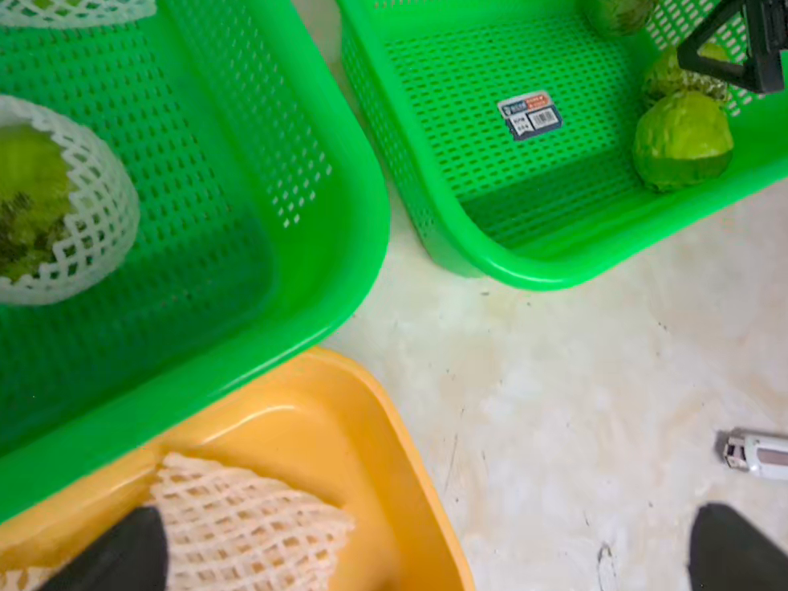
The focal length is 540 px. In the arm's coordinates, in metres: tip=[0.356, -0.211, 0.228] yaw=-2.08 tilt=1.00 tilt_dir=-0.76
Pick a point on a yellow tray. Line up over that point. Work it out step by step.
Yellow tray: at (440, 589)
Spot straight below the gripper: (281, 538)
Error right in the picture: about 0.073 m
Error up in the picture: about -0.020 m
Picture right, in the arm's axes = (cos(yaw), sin(yaw)) = (cos(-2.08), sin(-2.08)) = (-0.487, -0.873)
Picture up, in the arm's axes = (-sin(yaw), cos(yaw)) = (0.873, -0.487)
Move = error right * picture right + error up * picture up = 0.073 * (-0.487, -0.873) + (-0.020) * (0.873, -0.487) = (-0.053, -0.054) m
New position = tip + move = (0.356, -0.211) + (-0.053, -0.054) = (0.303, -0.265) m
Distance to move = sqrt((-0.053)^2 + (-0.054)^2) = 0.076 m
Lined up before the move (within 0.02 m)? 0.076 >= 0.02, so no
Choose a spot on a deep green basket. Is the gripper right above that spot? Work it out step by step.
Deep green basket: at (315, 104)
Spot straight below the gripper: (281, 538)
Error right in the picture: about -0.015 m, ignoring height (the point only appears right of the landing spot because of the viewpoint)
Error up in the picture: about 0.175 m
Picture right, in the arm's axes = (cos(yaw), sin(yaw)) = (cos(-2.08), sin(-2.08)) = (-0.487, -0.873)
Picture up, in the arm's axes = (-sin(yaw), cos(yaw)) = (0.873, -0.487)
Move = error right * picture right + error up * picture up = -0.015 * (-0.487, -0.873) + 0.175 * (0.873, -0.487) = (0.160, -0.072) m
New position = tip + move = (0.356, -0.211) + (0.160, -0.072) = (0.516, -0.283) m
Distance to move = sqrt(0.160^2 + (-0.072)^2) = 0.175 m
Lined up (within 0.02 m)? 0.175 >= 0.02, so no
